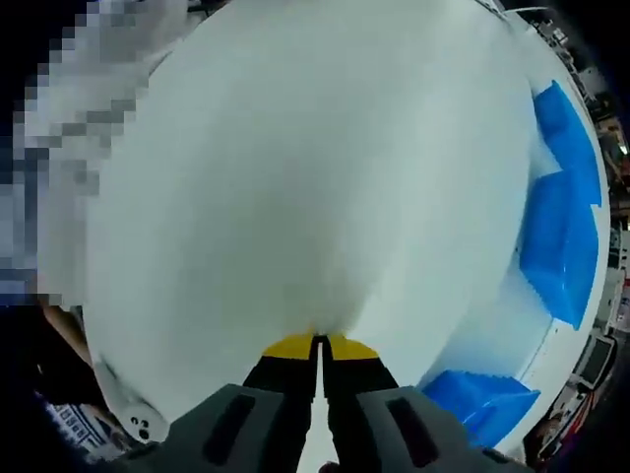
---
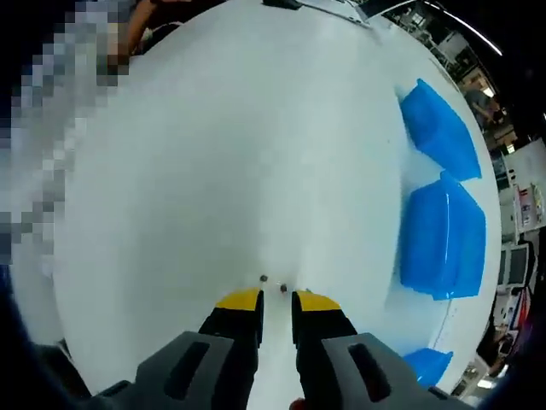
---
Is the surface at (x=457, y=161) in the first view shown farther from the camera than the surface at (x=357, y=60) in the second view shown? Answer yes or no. No.
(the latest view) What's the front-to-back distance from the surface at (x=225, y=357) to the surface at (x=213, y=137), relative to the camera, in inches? 4.0 in.
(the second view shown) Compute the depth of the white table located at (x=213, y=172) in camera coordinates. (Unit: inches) 5.5 in.
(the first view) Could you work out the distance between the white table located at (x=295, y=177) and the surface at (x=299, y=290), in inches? 2.7 in.
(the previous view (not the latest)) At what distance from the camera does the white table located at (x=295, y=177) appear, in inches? 4.9 in.
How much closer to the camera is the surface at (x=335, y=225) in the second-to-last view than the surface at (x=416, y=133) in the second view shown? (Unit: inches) 2.3 in.
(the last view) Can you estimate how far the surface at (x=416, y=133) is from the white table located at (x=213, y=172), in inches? 10.3 in.
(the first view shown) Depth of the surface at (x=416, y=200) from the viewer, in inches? 4.9 in.
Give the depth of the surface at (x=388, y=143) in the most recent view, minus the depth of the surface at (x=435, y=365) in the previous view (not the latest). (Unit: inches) 2.0 in.
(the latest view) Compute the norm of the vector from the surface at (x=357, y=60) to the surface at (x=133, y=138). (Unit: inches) 13.8 in.
